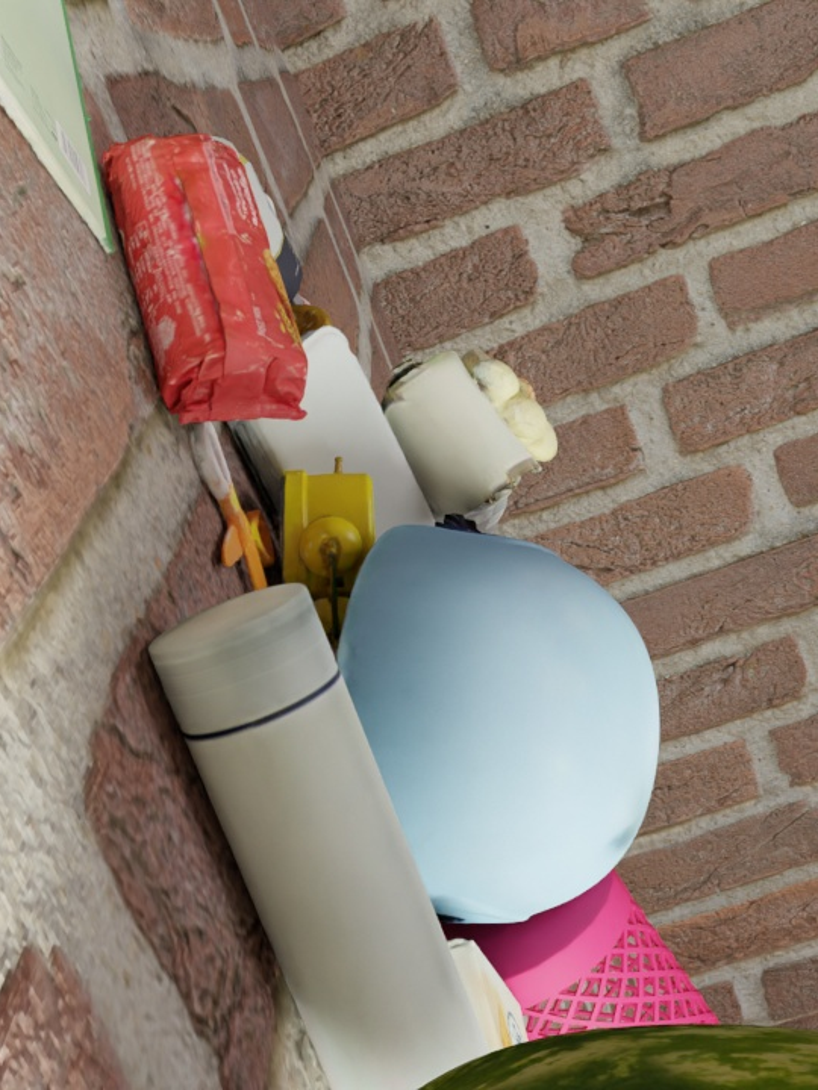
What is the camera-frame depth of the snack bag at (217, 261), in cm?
70.9
